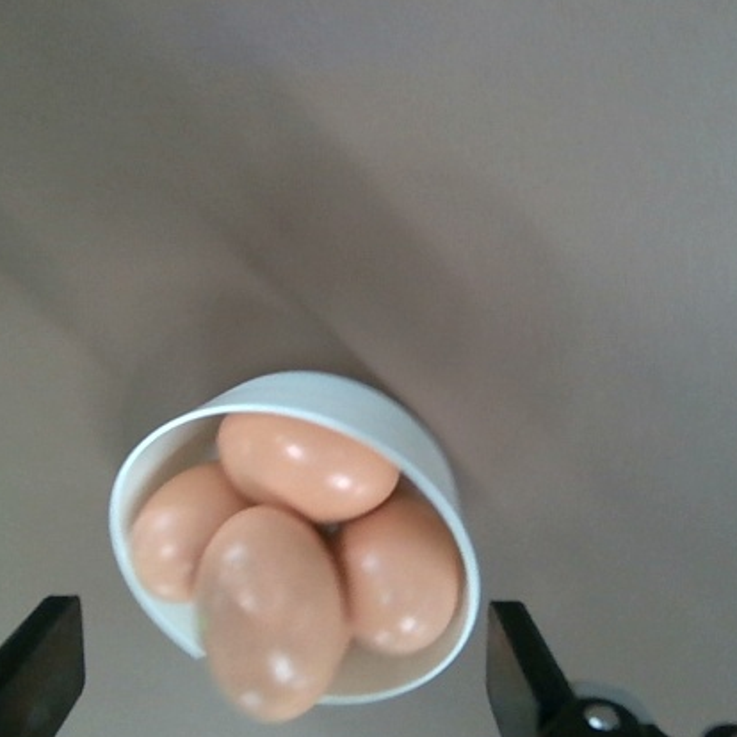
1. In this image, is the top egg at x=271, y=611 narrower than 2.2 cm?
no
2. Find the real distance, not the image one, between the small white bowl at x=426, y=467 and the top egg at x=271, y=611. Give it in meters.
approximately 0.061 m
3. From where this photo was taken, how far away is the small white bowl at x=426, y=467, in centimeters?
approximately 20.6 cm
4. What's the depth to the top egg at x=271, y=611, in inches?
approximately 7.6 in
